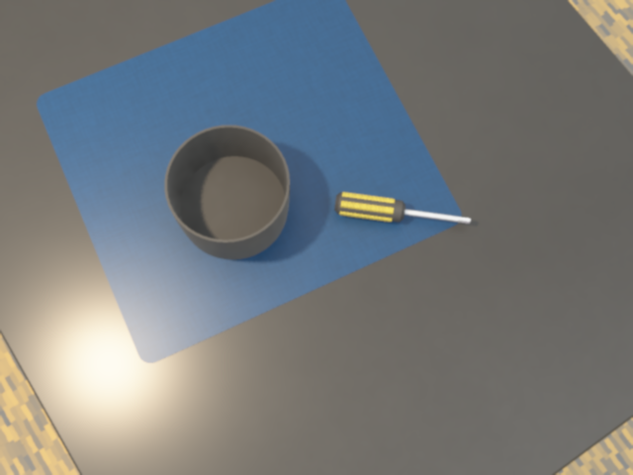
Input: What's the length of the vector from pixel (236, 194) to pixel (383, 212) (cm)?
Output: 12.5
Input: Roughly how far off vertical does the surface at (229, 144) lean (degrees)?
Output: 3
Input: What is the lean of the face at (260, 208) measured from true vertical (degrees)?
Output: 90
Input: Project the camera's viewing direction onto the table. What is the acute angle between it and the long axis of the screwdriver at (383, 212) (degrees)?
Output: 84
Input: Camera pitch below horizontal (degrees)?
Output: 73
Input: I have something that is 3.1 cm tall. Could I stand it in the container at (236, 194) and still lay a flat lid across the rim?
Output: Yes.
